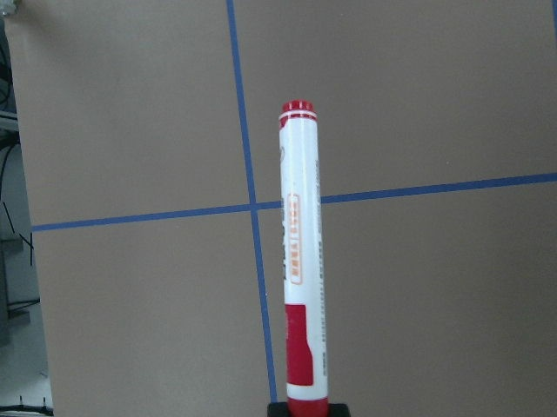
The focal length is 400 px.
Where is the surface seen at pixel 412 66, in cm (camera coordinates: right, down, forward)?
(15.3, -16.4, 45.9)

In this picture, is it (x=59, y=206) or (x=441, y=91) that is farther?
(x=59, y=206)

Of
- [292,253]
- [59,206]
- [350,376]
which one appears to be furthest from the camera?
[59,206]

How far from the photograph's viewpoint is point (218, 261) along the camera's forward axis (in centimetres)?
51.4

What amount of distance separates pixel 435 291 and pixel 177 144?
0.361m

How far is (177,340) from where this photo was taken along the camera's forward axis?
0.531 m

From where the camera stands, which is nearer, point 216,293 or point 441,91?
point 441,91

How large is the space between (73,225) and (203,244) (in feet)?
0.615

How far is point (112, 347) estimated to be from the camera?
55.2 centimetres

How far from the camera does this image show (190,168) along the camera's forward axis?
0.512 m

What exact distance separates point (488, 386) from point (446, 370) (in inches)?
1.94

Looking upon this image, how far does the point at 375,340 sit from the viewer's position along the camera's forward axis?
0.483 m

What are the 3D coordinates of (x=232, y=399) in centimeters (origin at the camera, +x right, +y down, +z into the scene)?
(-5.9, 24.4, 52.1)

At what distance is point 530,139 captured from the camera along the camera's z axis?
44.0 centimetres

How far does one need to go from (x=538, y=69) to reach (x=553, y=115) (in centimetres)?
5.2

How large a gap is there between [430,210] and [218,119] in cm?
27.7

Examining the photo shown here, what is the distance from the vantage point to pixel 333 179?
0.483 meters

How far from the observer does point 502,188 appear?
1.475 ft

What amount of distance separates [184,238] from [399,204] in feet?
0.887

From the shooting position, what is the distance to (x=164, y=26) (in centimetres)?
50.8

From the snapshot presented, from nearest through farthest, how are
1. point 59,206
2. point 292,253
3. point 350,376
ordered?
point 292,253
point 350,376
point 59,206

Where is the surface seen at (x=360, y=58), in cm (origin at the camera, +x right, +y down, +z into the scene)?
(9.5, -17.6, 46.8)

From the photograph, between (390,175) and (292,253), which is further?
(390,175)
